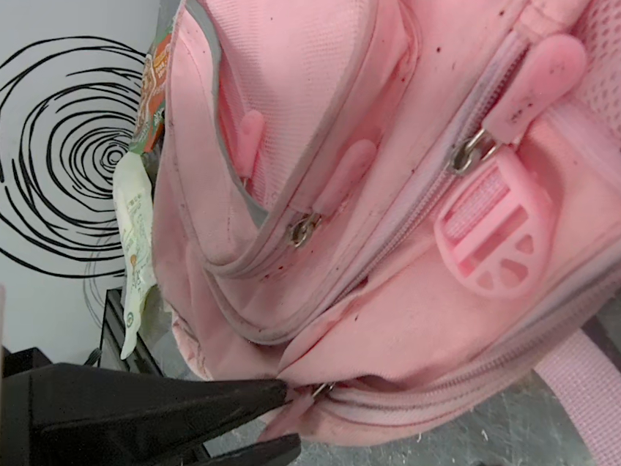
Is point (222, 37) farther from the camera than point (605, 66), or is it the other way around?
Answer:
point (222, 37)
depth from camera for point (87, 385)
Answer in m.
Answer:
0.174
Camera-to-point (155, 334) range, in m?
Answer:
0.576
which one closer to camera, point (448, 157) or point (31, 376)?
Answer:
point (448, 157)
